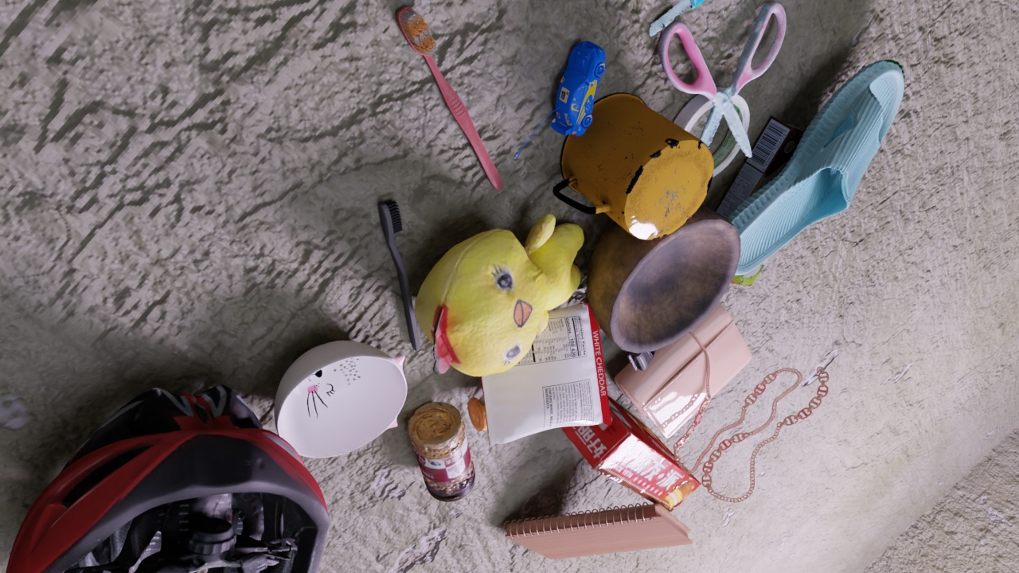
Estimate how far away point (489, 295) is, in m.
0.60
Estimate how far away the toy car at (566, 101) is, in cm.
58.7
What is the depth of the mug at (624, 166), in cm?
63.5
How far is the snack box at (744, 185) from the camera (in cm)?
82.1
